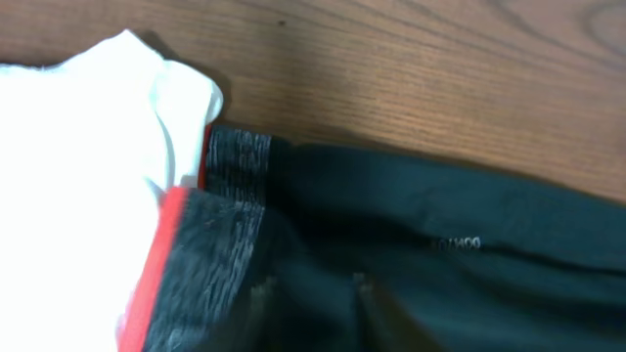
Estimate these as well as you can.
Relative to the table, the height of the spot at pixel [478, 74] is 0.0 cm.
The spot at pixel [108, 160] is 6.4 cm above the table.
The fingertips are 11.7 cm off the table.
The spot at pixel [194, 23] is 0.0 cm above the table.
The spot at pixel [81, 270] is 6.2 cm above the table.
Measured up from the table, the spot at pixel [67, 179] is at 6.5 cm.
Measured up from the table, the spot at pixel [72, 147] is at 6.4 cm.
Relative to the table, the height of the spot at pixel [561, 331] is 1.8 cm.
